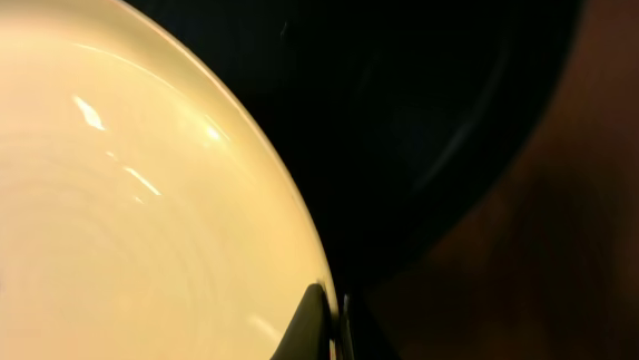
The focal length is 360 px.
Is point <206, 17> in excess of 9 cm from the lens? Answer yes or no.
Yes.

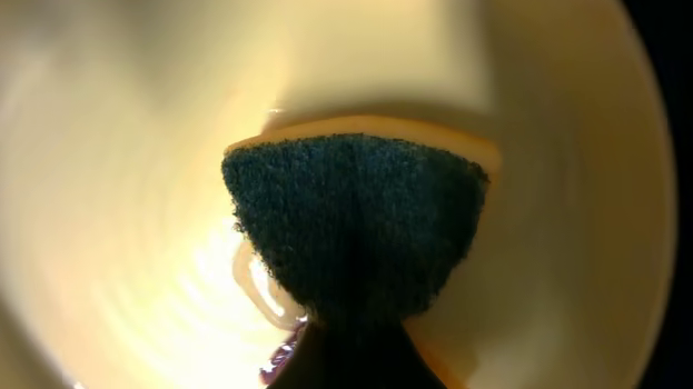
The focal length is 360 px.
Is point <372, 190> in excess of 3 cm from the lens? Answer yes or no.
Yes.

